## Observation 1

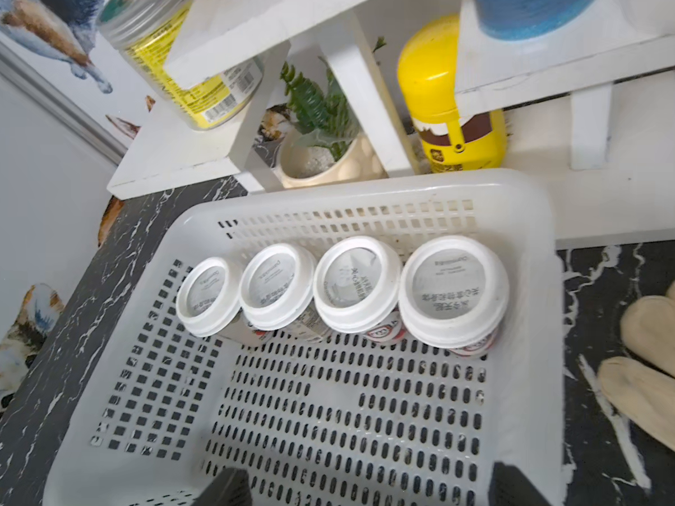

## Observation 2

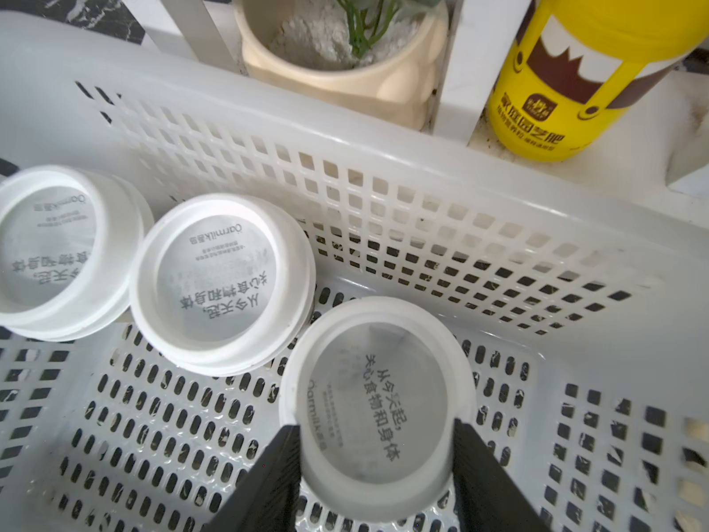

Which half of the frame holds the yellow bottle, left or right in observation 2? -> Right
